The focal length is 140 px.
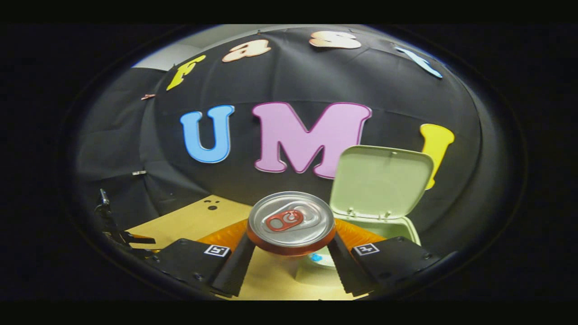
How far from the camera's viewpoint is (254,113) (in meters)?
0.381

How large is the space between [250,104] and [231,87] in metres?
0.123

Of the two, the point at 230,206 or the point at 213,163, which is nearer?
the point at 213,163

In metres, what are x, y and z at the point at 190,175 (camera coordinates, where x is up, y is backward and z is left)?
(-0.016, -0.627, 0.571)

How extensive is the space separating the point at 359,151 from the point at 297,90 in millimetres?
260

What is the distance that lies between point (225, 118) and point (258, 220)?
18.05 inches

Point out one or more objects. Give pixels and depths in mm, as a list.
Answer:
- cylindrical metal pop can [291,222]: 104 mm

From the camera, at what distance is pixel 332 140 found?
365 millimetres

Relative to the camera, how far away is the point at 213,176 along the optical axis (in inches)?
23.54

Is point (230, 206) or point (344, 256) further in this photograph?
point (230, 206)

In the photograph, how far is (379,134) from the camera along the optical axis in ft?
1.022

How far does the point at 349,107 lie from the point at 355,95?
50 millimetres

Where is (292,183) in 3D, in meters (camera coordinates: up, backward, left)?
(-0.040, -0.482, -0.011)

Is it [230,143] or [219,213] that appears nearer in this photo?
[230,143]

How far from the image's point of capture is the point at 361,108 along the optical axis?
0.292 m

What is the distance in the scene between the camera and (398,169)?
0.652 ft

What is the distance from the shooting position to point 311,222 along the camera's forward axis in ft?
0.344

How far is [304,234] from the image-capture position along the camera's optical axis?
0.313 ft
